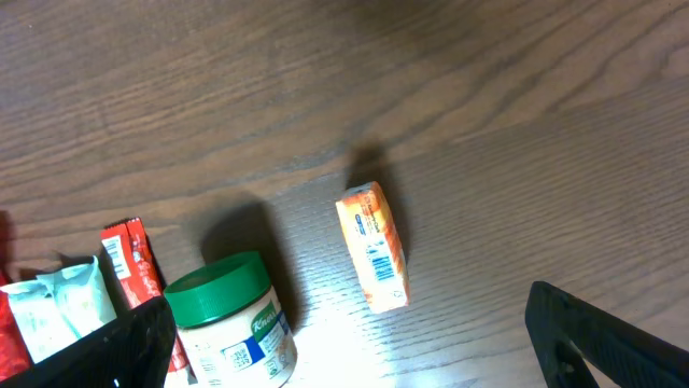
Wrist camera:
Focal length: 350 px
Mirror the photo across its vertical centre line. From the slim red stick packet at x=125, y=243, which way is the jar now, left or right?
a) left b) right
a) left
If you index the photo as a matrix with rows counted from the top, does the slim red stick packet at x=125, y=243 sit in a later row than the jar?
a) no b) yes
a) no
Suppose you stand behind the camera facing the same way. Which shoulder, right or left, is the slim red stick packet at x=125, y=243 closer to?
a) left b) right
a) left
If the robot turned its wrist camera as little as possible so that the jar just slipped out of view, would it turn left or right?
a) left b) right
b) right
